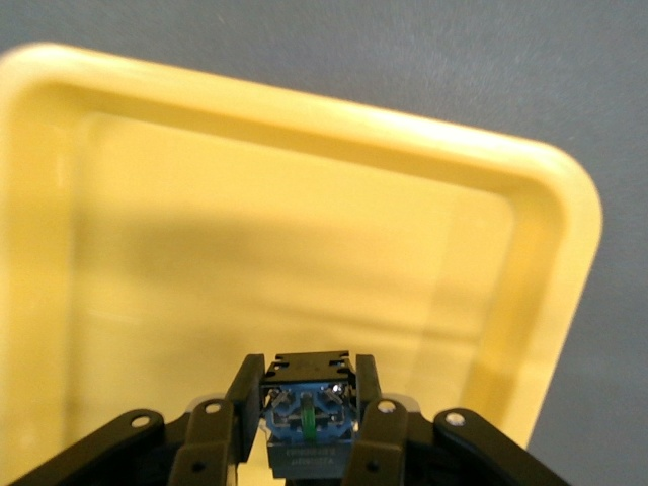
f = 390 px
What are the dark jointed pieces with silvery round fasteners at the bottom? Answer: They are the fingers of the robot's gripper.
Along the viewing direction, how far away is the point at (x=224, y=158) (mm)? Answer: 189 millimetres.
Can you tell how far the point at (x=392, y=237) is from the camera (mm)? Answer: 193 millimetres.
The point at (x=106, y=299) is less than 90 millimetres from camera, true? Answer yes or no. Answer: No.
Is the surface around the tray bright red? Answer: No, it's grey.
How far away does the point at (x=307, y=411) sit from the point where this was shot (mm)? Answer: 133 millimetres.
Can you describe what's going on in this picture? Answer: A black robotic gripper is positioned over a shallow yellow tray resting on a plain grey surface. Between the gripper's fingers is a small block-like part with a clear bluish casing and a black end. The rest of the tray in view looks empty.
